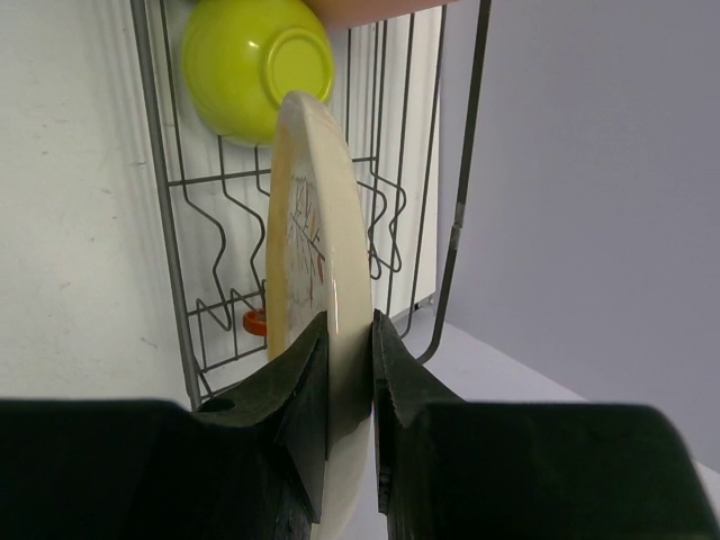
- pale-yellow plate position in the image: (321, 225)
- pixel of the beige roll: No beige roll in view.
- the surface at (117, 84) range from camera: 293 millimeters.
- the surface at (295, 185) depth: 235 millimeters.
